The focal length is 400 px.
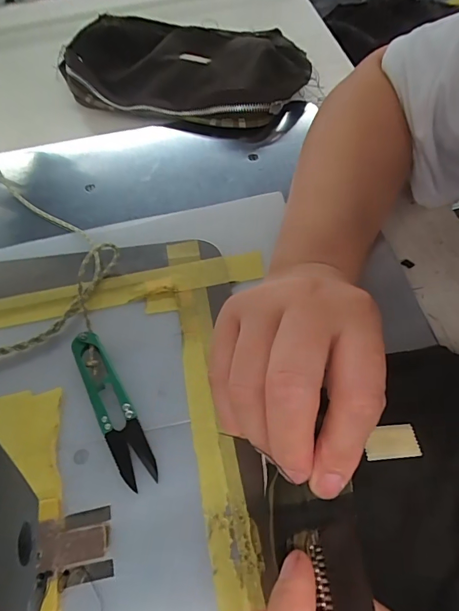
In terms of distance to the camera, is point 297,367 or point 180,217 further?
point 180,217

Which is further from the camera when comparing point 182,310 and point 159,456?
point 182,310

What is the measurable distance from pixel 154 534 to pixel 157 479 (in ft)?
0.092

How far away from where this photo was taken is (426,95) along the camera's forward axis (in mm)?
263

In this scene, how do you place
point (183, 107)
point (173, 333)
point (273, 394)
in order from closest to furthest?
point (273, 394) → point (173, 333) → point (183, 107)

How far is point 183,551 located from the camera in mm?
215

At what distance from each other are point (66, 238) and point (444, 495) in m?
0.313

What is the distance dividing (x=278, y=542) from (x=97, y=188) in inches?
12.50

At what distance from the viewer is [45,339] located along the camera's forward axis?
11.02 inches

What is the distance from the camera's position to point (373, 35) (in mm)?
659

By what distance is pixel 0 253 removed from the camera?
1.062 ft

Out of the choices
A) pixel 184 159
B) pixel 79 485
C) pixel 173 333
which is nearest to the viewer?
pixel 79 485

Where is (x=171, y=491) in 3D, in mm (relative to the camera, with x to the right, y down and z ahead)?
(-33, 107, 228)

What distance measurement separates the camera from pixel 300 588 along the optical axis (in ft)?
0.410

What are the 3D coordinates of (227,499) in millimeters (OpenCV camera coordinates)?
(-1, 109, 222)

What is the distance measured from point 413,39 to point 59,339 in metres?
0.324

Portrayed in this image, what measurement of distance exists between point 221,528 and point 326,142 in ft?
0.821

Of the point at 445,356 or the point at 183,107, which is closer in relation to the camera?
the point at 445,356

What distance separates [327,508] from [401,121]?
0.258m

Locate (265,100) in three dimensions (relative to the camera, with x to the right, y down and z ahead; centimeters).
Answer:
(3.3, -18.8, 37.1)

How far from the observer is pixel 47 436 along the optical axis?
0.248 meters

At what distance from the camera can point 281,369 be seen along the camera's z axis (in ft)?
0.425

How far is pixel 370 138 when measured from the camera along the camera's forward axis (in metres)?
0.270
